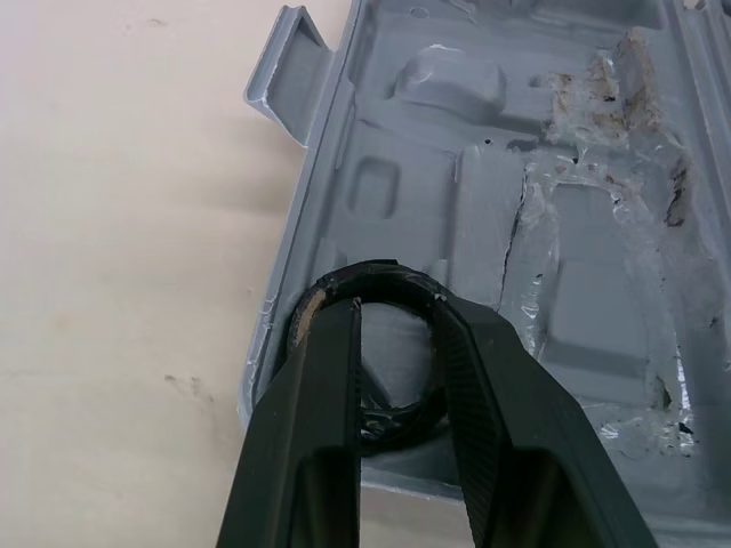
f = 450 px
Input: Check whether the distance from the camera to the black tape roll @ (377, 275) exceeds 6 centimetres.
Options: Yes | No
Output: Yes
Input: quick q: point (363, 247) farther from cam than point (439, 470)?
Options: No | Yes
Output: Yes
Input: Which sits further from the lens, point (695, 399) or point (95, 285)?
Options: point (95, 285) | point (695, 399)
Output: point (95, 285)
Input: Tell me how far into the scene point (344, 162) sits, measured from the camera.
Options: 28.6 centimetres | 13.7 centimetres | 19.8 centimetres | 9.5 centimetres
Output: 13.7 centimetres
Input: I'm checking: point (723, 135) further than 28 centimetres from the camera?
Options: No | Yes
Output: No
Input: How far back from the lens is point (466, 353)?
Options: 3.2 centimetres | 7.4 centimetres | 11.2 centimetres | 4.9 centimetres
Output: 7.4 centimetres
